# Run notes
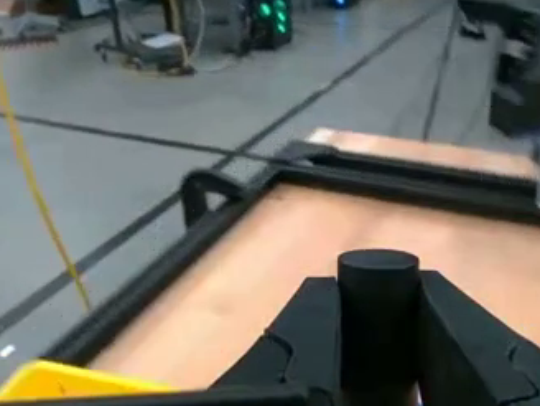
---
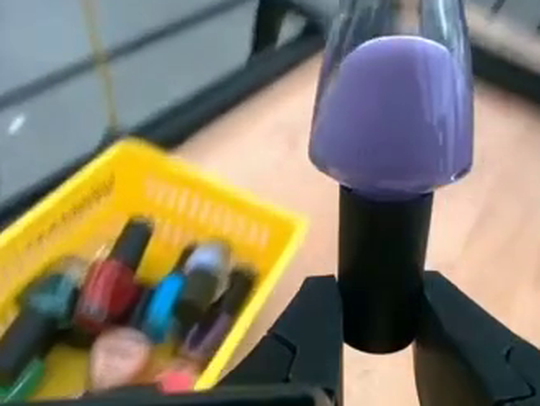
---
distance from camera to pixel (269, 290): 0.24 metres
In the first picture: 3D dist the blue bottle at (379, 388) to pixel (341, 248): 0.40 metres
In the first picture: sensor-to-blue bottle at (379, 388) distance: 0.09 metres
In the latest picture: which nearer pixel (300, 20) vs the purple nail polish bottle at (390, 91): the purple nail polish bottle at (390, 91)
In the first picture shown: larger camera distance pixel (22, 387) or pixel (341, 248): pixel (341, 248)
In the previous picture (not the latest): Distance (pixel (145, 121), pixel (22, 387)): 3.12 metres
